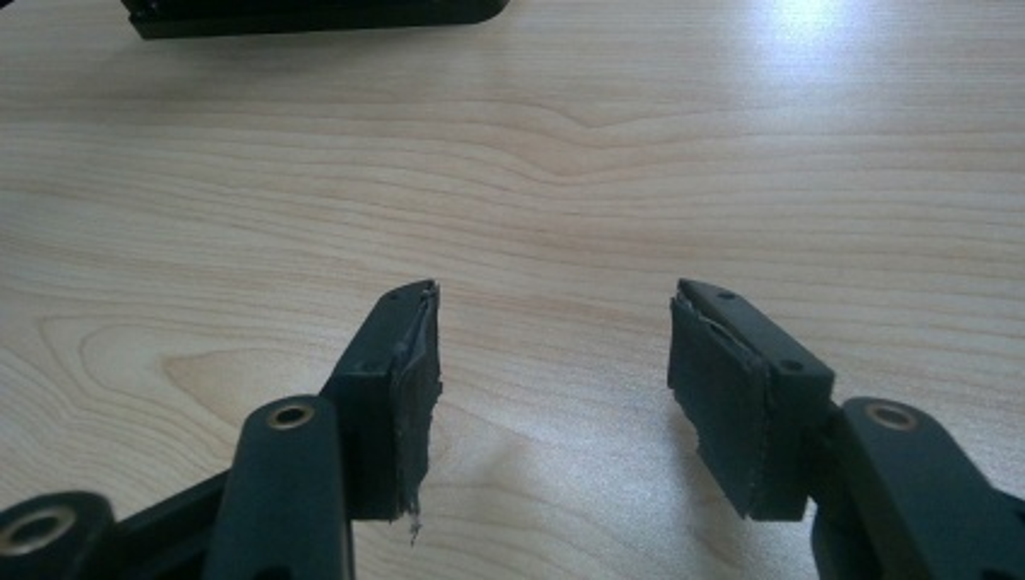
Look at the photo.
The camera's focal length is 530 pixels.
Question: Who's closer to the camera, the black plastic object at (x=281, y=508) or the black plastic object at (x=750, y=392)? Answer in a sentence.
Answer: Between the black plastic object at (x=750, y=392) and the black plastic object at (x=281, y=508), the nearer to the camera turns out to be the black plastic object at (x=281, y=508).

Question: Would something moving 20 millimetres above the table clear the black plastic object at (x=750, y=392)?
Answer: Nope

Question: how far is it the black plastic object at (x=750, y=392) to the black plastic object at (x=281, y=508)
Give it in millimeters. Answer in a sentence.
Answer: Going straight from the black plastic object at (x=750, y=392) to the black plastic object at (x=281, y=508) covers 74 millimetres.

